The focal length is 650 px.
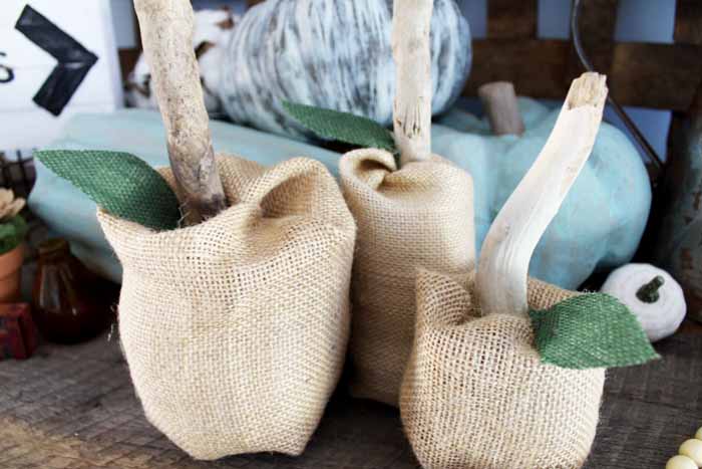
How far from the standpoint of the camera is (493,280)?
0.44m

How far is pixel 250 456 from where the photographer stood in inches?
19.6

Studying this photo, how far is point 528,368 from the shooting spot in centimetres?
38

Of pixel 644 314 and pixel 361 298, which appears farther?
pixel 644 314

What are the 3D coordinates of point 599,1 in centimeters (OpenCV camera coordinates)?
(31, -29, 81)

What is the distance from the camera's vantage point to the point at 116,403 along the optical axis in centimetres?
57

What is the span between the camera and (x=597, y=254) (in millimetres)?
671

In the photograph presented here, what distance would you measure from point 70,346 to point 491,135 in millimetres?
508

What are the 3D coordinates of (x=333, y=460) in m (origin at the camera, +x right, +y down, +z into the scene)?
(-0.01, 0.17, 0.49)

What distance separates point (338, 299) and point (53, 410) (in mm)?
282

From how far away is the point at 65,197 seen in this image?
72 cm

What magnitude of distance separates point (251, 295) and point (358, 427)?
0.18 meters

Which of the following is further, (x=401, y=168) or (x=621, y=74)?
(x=621, y=74)

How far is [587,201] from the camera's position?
2.12ft

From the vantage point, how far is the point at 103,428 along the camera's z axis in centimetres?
53

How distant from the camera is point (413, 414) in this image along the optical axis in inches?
17.1

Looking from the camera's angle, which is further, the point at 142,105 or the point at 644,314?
the point at 142,105

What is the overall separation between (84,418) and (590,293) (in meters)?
0.42

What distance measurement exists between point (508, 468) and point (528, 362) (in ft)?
0.26

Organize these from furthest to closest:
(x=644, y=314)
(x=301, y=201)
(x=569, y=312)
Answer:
(x=644, y=314) → (x=301, y=201) → (x=569, y=312)

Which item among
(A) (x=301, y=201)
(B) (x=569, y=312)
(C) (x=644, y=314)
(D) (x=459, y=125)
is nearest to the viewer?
(B) (x=569, y=312)

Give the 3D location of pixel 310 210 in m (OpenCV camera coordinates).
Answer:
(-0.03, -0.02, 0.46)

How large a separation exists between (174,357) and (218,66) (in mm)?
476
